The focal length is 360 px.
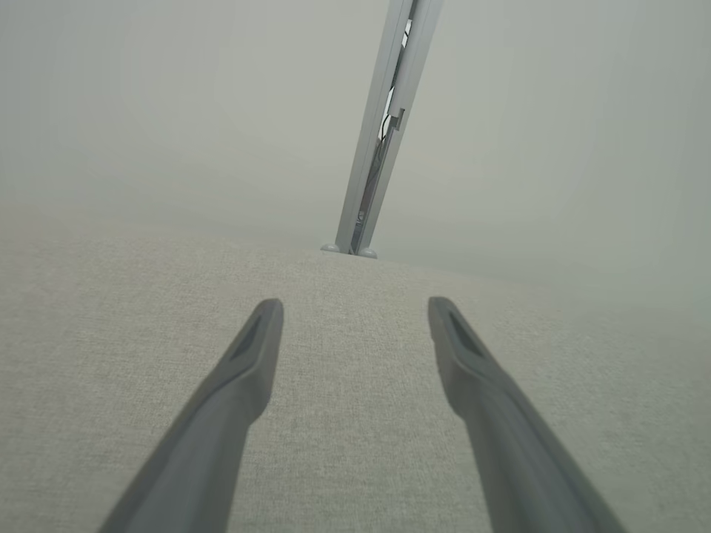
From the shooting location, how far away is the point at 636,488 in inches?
8.06

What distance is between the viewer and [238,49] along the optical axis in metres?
0.546

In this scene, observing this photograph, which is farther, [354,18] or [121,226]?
[354,18]

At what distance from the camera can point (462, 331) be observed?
0.088 meters

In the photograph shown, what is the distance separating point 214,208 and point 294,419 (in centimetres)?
53.8

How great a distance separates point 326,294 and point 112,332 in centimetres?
15.9

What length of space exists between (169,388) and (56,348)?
74mm

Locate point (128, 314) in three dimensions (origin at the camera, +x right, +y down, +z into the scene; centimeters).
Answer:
(-15.2, 3.3, 24.3)

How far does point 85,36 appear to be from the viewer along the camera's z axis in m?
0.520

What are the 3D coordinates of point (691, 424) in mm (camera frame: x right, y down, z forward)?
(271, 127, 272)

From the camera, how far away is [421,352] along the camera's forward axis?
27.1 centimetres

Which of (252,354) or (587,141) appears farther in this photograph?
(587,141)

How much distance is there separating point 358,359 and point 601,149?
0.677 m

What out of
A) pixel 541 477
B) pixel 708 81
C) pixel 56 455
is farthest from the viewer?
pixel 708 81

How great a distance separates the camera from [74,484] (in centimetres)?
14.8

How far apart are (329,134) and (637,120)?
555 millimetres

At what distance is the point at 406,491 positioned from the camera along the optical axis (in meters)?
0.175

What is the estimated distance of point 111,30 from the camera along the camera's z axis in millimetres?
520

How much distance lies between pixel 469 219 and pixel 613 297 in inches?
16.78

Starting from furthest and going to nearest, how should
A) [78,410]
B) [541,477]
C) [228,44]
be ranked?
[228,44]
[78,410]
[541,477]

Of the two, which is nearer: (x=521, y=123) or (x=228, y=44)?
(x=228, y=44)

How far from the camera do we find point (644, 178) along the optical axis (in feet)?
2.284

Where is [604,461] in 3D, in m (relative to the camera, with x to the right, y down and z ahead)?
(0.158, 0.124, 0.218)
